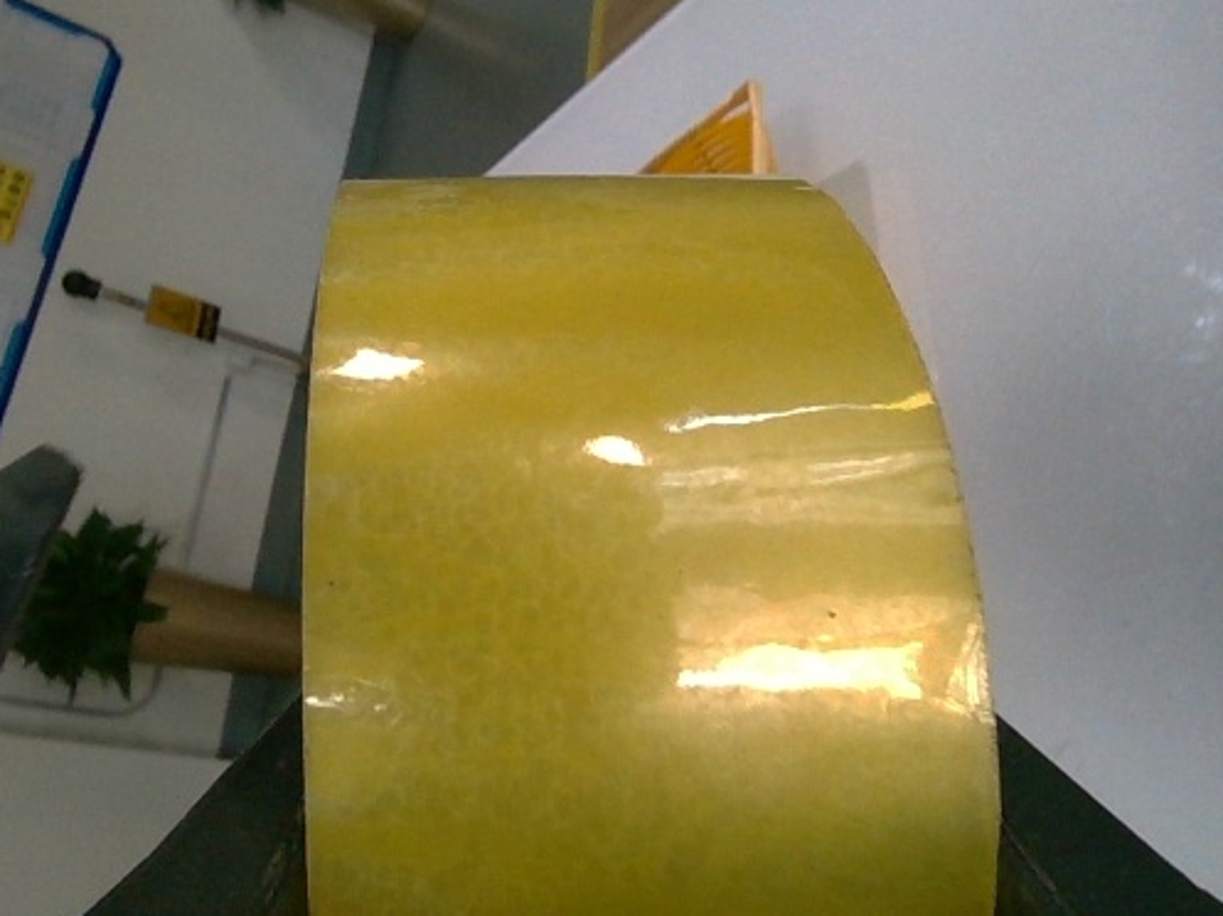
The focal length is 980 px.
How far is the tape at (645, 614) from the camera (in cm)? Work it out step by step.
Real span ≈ 4.7 cm
Edges: (303, 592), (978, 592)
Span in the image = 978 - 303 = 675 px
Depth = focal length × real span / span in the image = 980 × 4.7 / 675 = 6.8 cm
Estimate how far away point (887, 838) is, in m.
0.07
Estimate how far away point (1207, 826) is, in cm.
31.6
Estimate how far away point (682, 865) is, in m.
0.07
